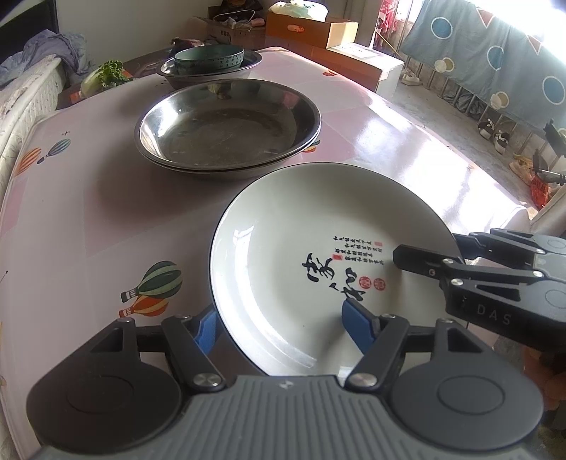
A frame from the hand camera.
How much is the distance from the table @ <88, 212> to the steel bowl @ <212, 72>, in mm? approx. 254 mm
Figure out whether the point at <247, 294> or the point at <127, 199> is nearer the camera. the point at <247, 294>
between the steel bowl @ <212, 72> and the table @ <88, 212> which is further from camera the steel bowl
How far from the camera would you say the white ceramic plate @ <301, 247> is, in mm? approx. 187 mm
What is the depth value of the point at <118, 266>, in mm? approx. 177 mm
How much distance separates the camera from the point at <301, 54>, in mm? approx. 906 mm
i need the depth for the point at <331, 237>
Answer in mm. approx. 196 mm
